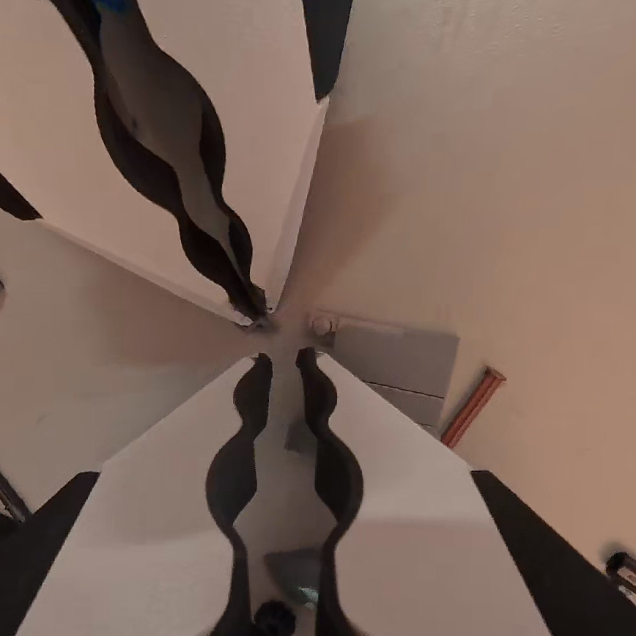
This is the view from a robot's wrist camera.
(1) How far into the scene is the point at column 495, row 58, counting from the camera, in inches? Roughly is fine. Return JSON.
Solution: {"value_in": 6}
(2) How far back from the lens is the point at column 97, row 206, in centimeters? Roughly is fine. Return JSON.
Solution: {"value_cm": 12}
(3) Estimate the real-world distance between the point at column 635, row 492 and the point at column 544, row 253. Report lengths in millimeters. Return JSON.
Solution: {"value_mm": 67}
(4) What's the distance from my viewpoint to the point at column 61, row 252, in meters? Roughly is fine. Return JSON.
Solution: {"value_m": 0.18}
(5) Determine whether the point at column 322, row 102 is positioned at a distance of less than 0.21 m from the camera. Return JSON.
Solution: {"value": true}
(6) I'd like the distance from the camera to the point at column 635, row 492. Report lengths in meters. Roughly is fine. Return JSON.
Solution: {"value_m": 0.15}
